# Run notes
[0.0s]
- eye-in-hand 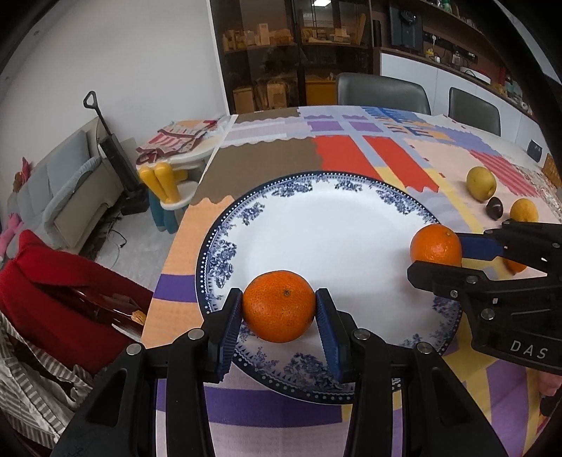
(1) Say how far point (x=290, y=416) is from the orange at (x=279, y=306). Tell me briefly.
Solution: roughly 7.0 cm
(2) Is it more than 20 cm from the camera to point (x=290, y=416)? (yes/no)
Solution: no
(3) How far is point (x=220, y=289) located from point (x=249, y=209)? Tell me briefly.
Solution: The distance is about 8.5 cm.
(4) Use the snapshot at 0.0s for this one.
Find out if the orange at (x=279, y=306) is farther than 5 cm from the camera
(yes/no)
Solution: yes
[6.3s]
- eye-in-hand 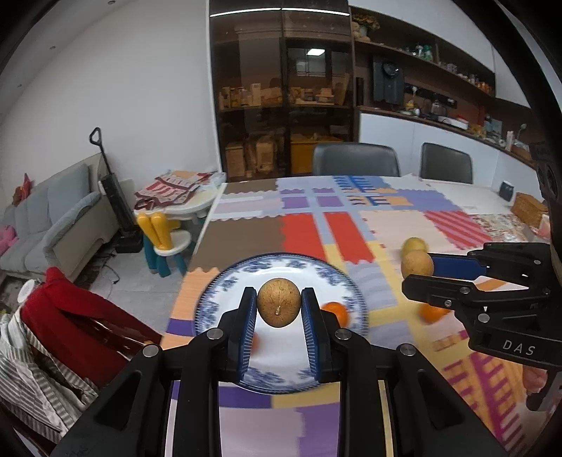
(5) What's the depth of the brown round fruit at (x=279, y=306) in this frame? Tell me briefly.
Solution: Its depth is about 11.0 cm.
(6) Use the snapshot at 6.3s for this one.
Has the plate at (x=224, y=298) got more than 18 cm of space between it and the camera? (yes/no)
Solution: yes
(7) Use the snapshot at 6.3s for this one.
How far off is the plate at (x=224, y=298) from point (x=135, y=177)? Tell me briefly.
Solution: They're about 177.5 cm apart.
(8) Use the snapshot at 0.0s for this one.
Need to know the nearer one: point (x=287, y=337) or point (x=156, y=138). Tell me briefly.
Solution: Should be point (x=287, y=337).
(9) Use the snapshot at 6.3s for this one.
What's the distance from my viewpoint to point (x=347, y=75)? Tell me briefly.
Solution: About 95.6 cm.
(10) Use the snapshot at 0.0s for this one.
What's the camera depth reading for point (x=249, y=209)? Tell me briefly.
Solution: It's roughly 19.9 cm from the lens.
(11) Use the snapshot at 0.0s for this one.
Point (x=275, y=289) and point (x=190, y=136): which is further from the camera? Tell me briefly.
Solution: Point (x=190, y=136).
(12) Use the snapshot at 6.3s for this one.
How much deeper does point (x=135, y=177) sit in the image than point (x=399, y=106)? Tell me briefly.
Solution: 26.3 cm farther.
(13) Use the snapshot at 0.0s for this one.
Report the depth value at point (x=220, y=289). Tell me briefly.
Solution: About 14.2 cm from the camera.
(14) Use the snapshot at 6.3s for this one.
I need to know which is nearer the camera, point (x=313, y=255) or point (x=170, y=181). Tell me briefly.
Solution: I'd say point (x=313, y=255).
